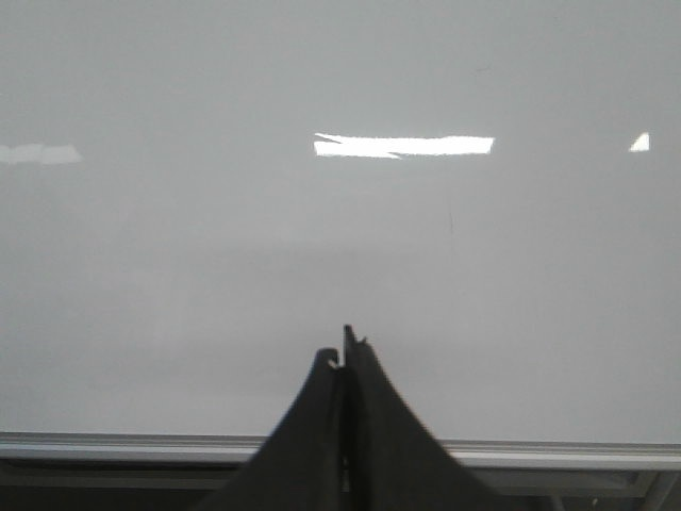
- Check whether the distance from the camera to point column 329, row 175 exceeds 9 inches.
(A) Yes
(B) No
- A
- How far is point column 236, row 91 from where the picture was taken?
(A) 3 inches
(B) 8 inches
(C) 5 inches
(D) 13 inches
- D
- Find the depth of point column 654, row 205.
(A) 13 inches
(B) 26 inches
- A
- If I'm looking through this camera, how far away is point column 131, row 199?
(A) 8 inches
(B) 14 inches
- B
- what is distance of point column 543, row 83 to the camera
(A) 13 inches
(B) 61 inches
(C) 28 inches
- A
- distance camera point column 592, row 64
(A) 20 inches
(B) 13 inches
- B
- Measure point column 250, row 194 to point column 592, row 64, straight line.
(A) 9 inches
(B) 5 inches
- A
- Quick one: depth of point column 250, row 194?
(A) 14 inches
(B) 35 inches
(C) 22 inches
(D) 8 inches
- A
